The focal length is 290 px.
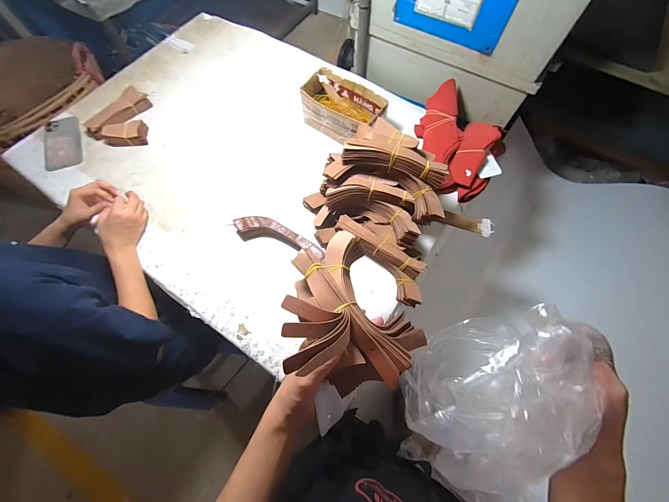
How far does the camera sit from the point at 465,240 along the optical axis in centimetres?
96.1

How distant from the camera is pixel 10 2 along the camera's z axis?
164.9 centimetres

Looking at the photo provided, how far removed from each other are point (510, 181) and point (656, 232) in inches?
18.53

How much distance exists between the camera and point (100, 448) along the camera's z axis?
125.9cm

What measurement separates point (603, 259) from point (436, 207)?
95.3cm

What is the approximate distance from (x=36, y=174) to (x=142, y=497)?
1.342 meters

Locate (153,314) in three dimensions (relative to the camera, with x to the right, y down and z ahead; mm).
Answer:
(-376, 131, 599)

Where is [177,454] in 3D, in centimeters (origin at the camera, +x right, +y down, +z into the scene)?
(-68.8, 89.0, 126.7)

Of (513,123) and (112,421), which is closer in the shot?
(513,123)

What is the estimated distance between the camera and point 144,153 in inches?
29.37

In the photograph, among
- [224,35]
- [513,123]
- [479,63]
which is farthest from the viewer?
[513,123]

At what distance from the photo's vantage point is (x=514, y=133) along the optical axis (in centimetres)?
104.7

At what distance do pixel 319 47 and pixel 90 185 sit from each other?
7.649 ft

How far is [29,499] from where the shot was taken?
1.324m

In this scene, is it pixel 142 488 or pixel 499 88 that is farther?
pixel 142 488

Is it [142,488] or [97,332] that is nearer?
[97,332]

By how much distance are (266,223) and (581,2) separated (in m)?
0.711

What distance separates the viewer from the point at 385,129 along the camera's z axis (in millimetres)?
528

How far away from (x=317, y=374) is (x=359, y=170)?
1.290ft

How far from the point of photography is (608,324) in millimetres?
1031

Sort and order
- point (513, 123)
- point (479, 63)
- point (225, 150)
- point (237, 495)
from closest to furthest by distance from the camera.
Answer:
point (237, 495)
point (479, 63)
point (225, 150)
point (513, 123)

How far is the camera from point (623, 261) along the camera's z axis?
1.014 m

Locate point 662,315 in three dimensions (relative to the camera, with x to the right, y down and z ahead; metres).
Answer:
(1.046, 0.207, 0.922)
